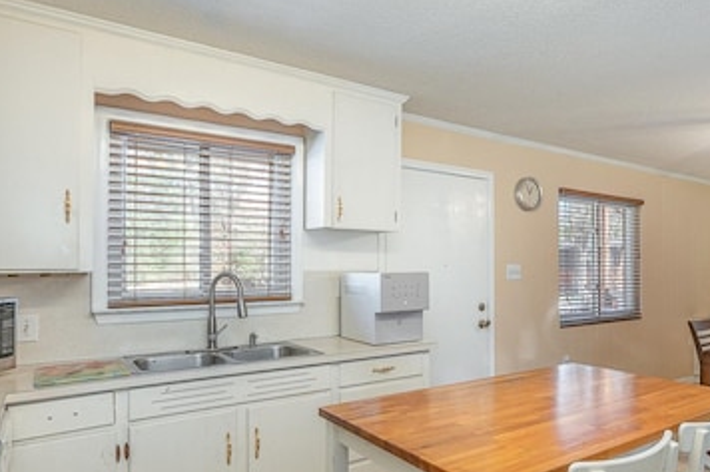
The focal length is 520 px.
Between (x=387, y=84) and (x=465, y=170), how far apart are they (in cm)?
104

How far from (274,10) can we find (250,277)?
1420 mm

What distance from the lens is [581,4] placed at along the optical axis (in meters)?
2.03

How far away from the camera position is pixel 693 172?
4984 millimetres

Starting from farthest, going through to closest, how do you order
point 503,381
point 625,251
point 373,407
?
point 625,251 > point 503,381 > point 373,407

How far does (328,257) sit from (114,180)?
1.15 metres

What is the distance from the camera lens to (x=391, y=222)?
315 cm

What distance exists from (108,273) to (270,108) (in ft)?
3.67

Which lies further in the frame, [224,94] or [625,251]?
[625,251]

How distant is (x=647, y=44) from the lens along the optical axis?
2317mm

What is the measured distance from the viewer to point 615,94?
2984mm

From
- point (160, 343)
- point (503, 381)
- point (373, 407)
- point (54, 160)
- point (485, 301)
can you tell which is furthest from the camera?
point (485, 301)

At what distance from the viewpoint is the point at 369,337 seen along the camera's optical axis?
293cm

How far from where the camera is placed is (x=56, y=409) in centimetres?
210

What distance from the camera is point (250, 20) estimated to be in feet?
7.98

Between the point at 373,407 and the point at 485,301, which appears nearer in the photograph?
the point at 373,407

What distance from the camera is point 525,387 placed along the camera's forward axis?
1830 millimetres

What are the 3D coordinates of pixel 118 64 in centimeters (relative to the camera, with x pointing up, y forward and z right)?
(71, 257, -96)

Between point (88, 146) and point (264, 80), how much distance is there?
85 cm

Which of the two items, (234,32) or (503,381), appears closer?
(503,381)

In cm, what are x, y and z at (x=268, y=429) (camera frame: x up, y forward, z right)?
(-90, 246, -38)

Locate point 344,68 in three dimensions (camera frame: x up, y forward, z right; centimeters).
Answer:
(85, 288, -2)

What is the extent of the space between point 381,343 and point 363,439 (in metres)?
1.47
